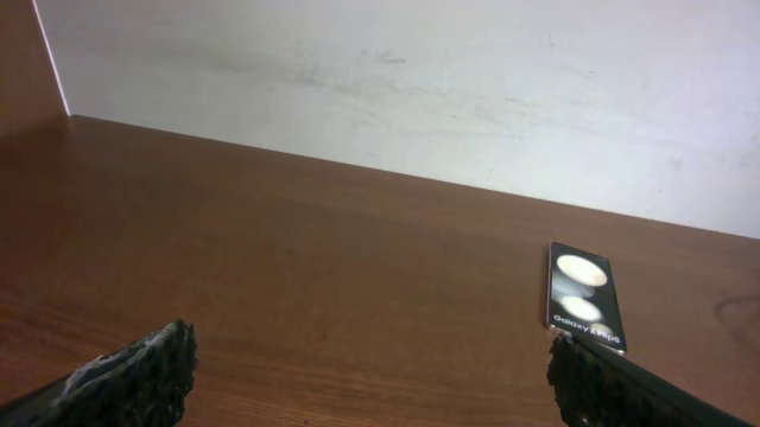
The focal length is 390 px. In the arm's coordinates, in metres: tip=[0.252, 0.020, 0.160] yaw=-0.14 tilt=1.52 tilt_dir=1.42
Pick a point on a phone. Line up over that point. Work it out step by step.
Phone: pixel (582, 297)
Going straight down, the gripper lands: below the image
Offset right in the image ≈ 0.238 m
Offset up in the image ≈ 0.243 m
Image right, in the arm's axes = (cos(yaw), sin(yaw)) = (cos(-0.14), sin(-0.14)) = (0.990, -0.140)
Image up, in the arm's axes = (-sin(yaw), cos(yaw)) = (0.140, 0.990)
Move = offset right × image right + offset up × image up = 0.238 × (0.990, -0.140) + 0.243 × (0.140, 0.990) = (0.270, 0.207) m
New position = tip + move = (0.252, 0.020) + (0.270, 0.207) = (0.522, 0.227) m
Distance to move = √(0.270² + 0.207²) = 0.340 m
Lined up before the move (within 0.02 m)? 0.340 ≥ 0.02, so no
